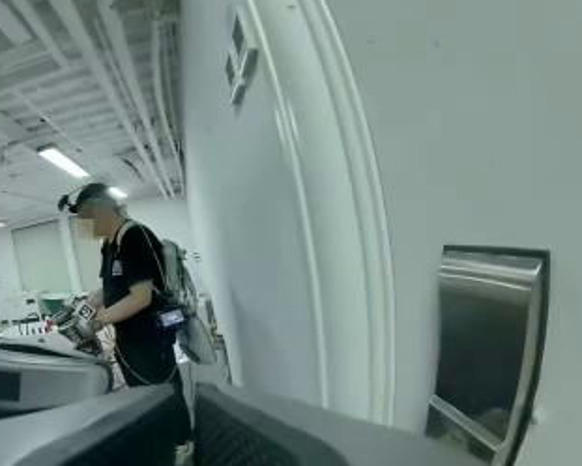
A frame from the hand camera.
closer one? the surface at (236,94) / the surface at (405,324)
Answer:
The surface at (405,324) is the nearer one.
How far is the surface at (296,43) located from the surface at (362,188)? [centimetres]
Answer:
Roughly 16.7 cm in a straight line.
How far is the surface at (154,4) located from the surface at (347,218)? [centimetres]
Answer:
It's about 148.4 cm.
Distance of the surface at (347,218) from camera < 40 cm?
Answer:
yep
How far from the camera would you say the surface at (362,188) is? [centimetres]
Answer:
Somewhere near 25.9 cm.
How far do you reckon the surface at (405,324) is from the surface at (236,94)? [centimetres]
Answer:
My estimate is 50.5 cm.
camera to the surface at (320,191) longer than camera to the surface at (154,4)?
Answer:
nope
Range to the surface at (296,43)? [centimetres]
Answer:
Looks like 28.2 cm.
